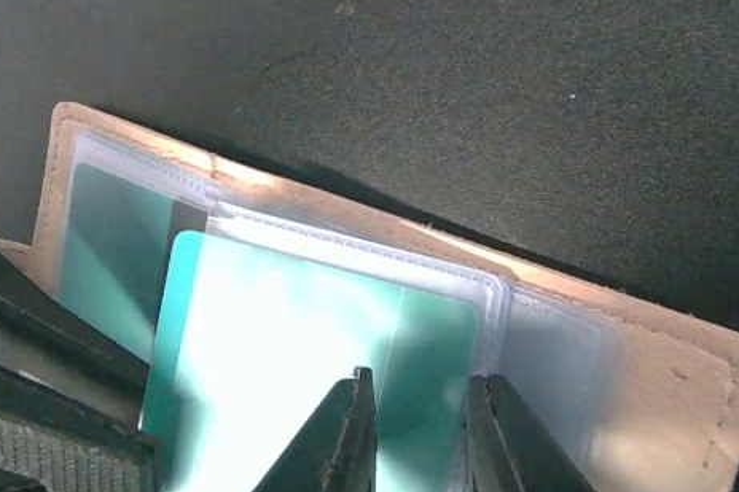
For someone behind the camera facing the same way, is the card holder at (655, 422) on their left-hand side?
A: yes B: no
B
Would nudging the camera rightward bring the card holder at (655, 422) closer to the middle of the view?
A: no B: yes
B
